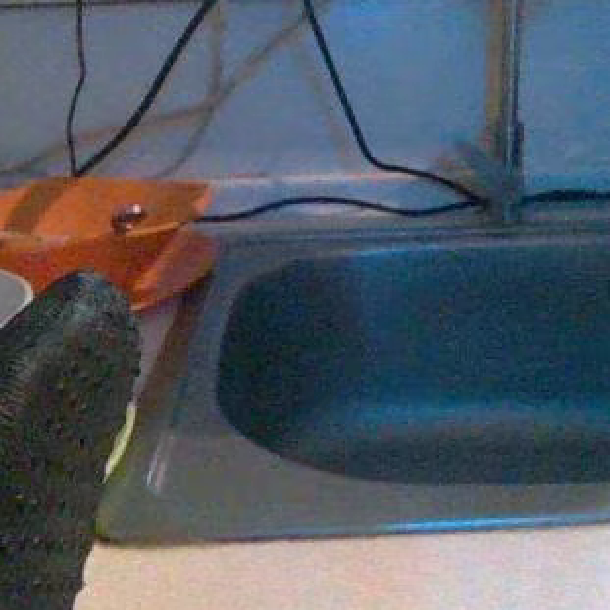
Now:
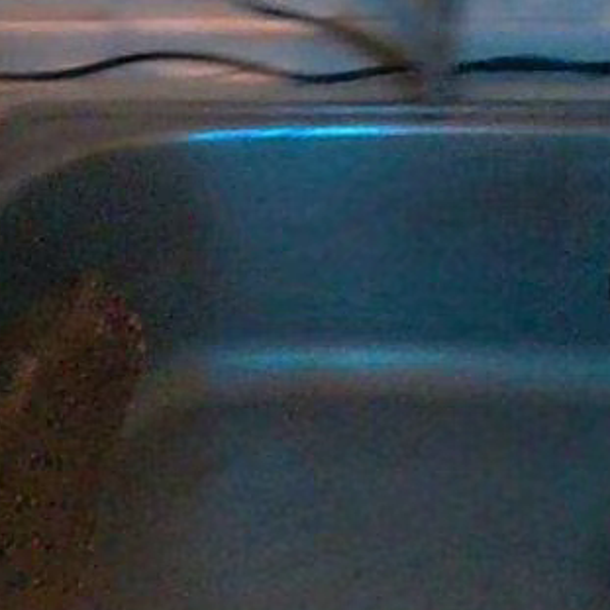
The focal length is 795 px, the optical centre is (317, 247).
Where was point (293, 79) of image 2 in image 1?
[401, 213]
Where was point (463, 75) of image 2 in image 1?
[525, 205]
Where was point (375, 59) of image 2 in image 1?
[459, 197]
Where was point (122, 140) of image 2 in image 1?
[296, 257]
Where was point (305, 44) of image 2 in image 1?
[409, 188]
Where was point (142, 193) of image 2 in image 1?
[310, 293]
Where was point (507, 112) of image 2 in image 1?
[560, 229]
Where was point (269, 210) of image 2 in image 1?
[396, 304]
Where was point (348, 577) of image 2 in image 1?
hidden
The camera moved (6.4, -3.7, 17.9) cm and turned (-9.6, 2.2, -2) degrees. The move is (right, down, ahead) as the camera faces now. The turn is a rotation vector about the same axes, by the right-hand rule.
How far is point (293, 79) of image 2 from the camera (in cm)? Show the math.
Same point in image 1: (401, 213)
Lens distortion: small
Without the rotation = (401, 213) rotated by (9.6, -2.2, 2) degrees = (375, 80)
Disparity in x = 375 - 293 = 82 px
Pixels from centre = 375 - 317 = 58 px
Depth = (focal length * move right - pixels from centre * move ahead) / disparity = (795 * 6.4 - 58 * 17.9) / 82 = (5088 - 1038.2) / 82 = 4049.8 / 82 = 49.4 cm
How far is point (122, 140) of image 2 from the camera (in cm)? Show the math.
Same point in image 1: (296, 257)
Lens distortion: small
Without the rotation = (296, 257) rotated by (9.6, -2.2, 2) degrees = (267, 121)
Disparity in x = 267 - 122 = 145 px
Pixels from centre = 267 - 317 = -50 px
Depth = (focal length * move right - pixels from centre * move ahead) / disparity = (795 * 6.4 - (-50) * 17.9) / 145 = (5088 - (-895)) / 145 = 5983 / 145 = 41.3 cm
